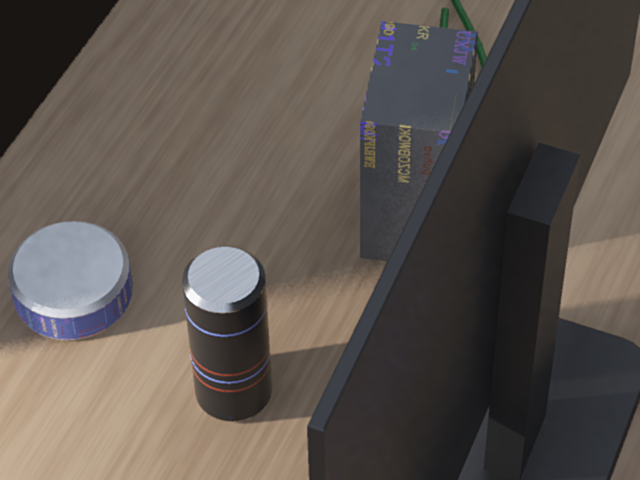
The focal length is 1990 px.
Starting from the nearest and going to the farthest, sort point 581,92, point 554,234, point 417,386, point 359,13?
point 417,386 → point 554,234 → point 581,92 → point 359,13

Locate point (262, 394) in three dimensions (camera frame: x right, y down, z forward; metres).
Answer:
(-0.039, 0.104, 1.341)

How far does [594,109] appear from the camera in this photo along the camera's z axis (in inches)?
51.99

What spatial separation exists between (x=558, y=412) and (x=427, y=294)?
40.4 cm

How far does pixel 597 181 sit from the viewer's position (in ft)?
4.86

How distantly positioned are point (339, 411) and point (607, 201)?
2.143 ft

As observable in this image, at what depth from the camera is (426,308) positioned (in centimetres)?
97.3

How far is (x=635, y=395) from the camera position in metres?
1.35

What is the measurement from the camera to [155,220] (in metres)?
1.46

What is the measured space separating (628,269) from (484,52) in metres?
0.23

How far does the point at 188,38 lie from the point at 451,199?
0.66 m

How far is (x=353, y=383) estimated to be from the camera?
86.6 centimetres

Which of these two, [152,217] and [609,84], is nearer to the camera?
[609,84]

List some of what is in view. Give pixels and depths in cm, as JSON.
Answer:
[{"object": "box", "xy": [407, 122], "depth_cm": 132.0}]

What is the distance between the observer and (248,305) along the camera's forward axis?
1.25 m

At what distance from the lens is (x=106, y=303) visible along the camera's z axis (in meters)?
1.38

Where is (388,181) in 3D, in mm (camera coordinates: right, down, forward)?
(47, -40, 1365)

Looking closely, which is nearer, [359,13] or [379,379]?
[379,379]
